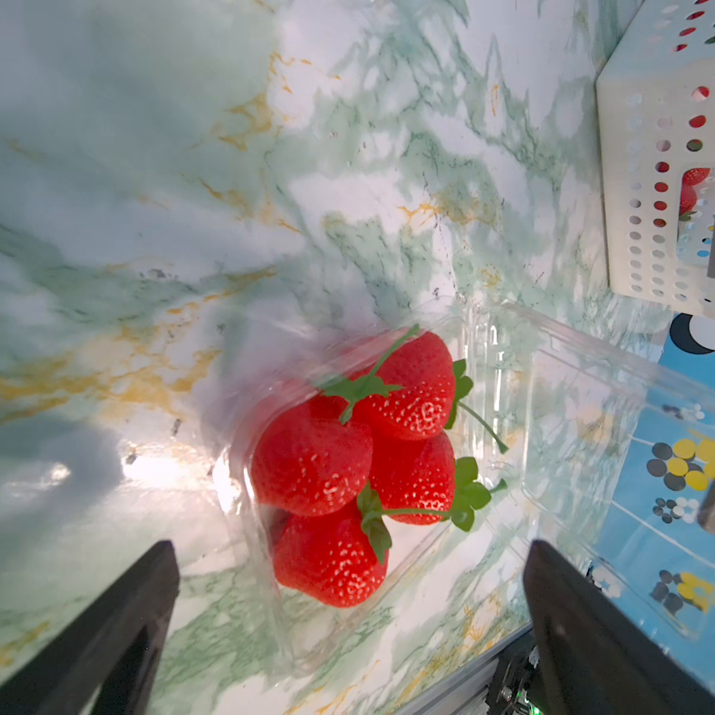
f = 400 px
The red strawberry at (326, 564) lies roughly 1.7in from the fingertips.
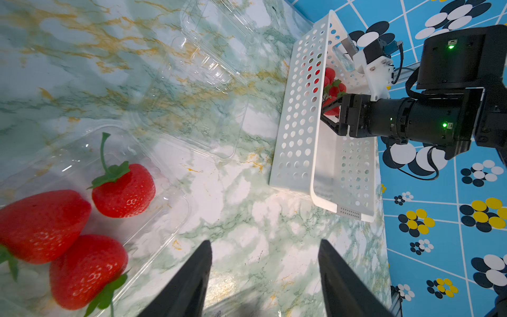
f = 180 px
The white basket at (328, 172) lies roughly 12.7in from the fingertips.
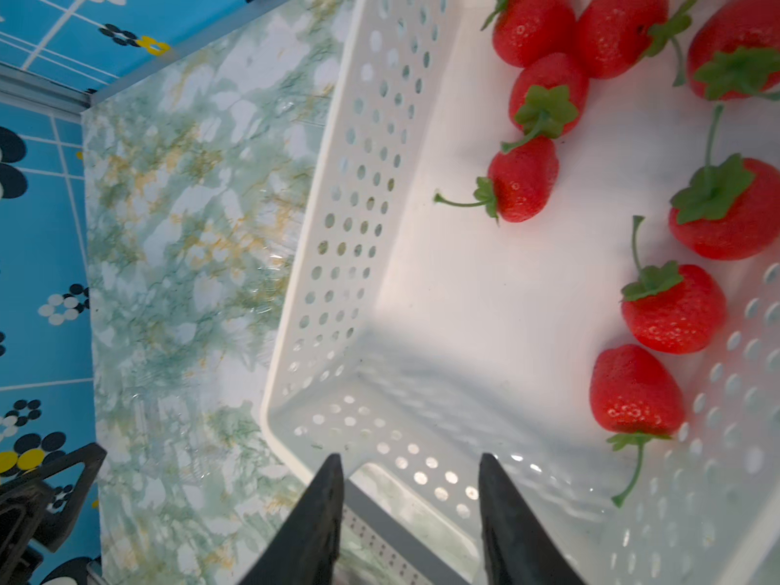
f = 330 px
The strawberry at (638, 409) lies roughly 4.6in from the fingertips.
